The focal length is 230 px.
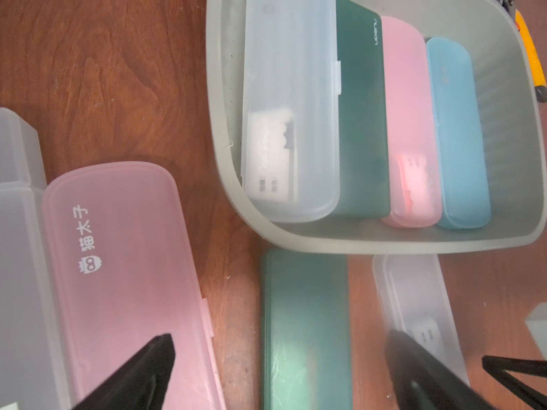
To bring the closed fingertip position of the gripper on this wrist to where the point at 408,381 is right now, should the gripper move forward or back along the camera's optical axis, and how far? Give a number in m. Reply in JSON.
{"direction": "back", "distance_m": 0.018}

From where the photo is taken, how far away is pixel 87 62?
17.3 cm

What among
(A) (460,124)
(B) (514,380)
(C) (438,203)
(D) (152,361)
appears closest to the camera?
(D) (152,361)

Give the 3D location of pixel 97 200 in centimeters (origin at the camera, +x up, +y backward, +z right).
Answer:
(0.2, -14.6, -10.8)

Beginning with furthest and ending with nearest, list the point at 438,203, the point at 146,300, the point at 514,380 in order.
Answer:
the point at 438,203 > the point at 514,380 > the point at 146,300

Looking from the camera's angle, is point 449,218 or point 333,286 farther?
point 449,218

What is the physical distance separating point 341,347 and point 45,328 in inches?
7.48

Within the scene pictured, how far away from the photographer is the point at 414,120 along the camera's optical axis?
0.245 metres

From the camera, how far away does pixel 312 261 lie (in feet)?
0.591

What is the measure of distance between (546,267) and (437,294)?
247 mm

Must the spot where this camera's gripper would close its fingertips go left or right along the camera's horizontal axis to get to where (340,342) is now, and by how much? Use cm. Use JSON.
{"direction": "right", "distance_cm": 5.0}

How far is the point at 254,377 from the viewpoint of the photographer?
177 mm

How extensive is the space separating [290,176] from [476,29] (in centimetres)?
30.8

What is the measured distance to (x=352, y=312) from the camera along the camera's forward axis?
20.9 centimetres

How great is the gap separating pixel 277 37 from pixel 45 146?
0.601ft

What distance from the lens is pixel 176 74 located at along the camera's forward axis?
19.2 centimetres

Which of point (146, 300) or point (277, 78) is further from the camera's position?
point (277, 78)

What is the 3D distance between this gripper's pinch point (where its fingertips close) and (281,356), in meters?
0.088

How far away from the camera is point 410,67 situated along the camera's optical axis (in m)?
0.255

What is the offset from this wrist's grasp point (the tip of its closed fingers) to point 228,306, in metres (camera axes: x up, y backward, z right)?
(-0.021, -0.083, -0.038)

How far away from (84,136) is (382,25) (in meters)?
0.296

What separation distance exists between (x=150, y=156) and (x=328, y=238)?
0.463 ft

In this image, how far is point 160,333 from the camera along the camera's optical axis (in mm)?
148

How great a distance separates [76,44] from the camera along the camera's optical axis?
0.173 meters

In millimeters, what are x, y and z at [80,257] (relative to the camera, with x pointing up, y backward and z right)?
(-29, -138, -113)

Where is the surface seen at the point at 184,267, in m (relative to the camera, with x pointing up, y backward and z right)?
(-0.040, -0.158, -0.060)

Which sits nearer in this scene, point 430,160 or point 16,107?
point 16,107
